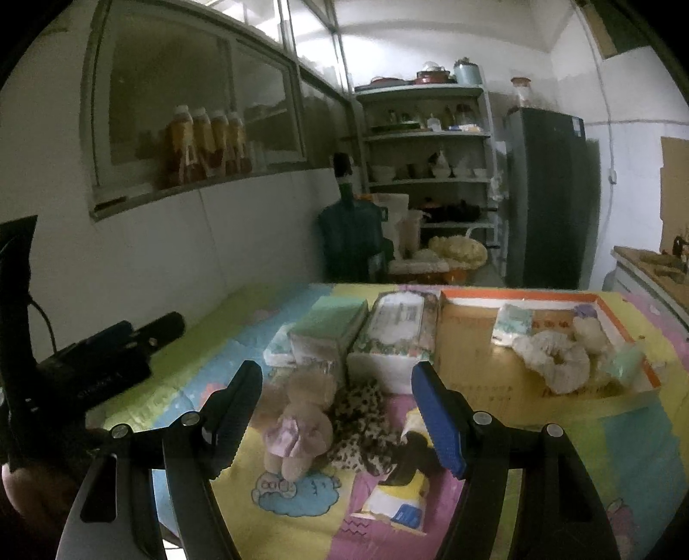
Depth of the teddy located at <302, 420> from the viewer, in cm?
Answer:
Somewhere near 20.3 cm.
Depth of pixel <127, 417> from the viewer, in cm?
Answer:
Somewhere near 25.8 cm.
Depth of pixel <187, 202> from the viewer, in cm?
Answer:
Somewhere near 46.0 cm.
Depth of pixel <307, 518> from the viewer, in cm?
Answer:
Somewhere near 15.5 cm.
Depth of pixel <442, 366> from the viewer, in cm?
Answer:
Somewhere near 28.7 cm.
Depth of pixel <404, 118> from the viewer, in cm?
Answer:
Somewhere near 181.8 cm.
